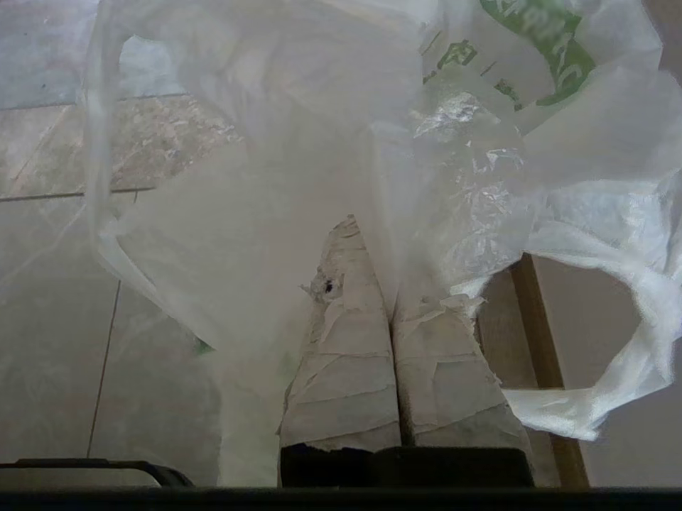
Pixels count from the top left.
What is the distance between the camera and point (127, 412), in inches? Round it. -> 28 inches
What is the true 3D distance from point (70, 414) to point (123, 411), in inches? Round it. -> 3 inches
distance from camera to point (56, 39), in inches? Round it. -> 44 inches
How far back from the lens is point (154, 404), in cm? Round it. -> 71 centimeters
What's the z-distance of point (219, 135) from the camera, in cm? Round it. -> 94 centimeters
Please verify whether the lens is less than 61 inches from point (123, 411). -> yes
